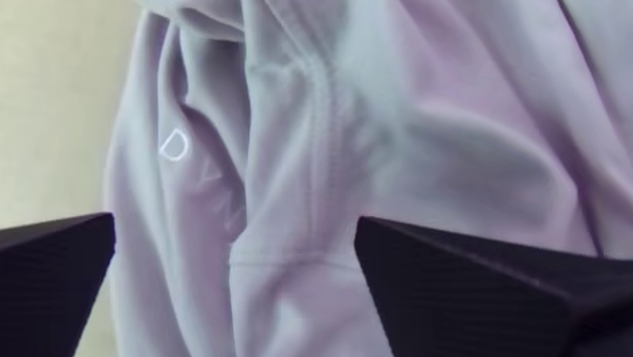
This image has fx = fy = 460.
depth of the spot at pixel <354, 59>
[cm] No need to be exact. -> 13 centimeters
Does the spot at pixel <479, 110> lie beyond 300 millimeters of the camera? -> nope
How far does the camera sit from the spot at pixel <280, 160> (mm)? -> 144 millimeters
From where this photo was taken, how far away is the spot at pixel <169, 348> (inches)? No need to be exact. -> 6 inches
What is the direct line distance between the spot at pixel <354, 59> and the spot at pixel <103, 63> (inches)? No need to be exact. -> 4 inches
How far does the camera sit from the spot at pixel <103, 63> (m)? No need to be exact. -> 0.18 meters
